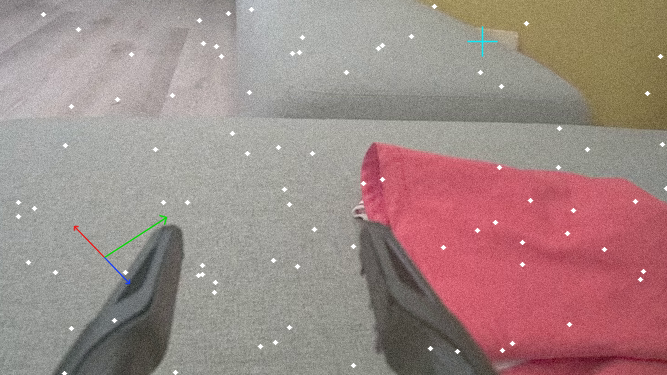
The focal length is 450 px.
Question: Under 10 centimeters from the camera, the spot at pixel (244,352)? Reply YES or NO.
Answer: NO

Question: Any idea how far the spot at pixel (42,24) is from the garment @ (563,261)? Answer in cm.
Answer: 256.5 centimeters

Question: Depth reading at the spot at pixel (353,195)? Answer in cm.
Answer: 34.4 centimeters

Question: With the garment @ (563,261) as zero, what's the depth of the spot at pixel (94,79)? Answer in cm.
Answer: 125.8 centimeters

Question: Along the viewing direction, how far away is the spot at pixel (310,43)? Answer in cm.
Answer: 82.5 centimeters

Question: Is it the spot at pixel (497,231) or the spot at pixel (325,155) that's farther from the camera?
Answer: the spot at pixel (325,155)

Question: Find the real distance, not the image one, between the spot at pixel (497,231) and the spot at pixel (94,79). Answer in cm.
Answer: 163.2 centimeters

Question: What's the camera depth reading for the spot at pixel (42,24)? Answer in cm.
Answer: 208.5 centimeters

